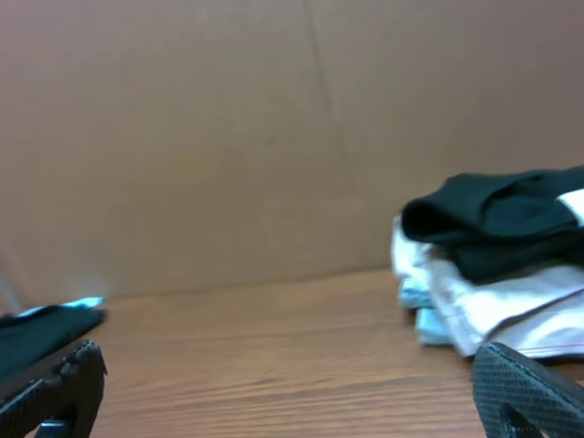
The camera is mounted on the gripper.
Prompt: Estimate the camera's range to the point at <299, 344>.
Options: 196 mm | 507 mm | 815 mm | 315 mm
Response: 507 mm

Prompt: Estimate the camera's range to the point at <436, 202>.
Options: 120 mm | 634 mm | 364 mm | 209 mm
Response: 364 mm

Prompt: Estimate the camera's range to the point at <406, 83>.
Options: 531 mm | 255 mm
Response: 531 mm

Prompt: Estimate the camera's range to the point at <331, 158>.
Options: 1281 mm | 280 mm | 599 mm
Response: 599 mm

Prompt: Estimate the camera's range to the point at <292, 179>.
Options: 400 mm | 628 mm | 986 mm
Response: 628 mm

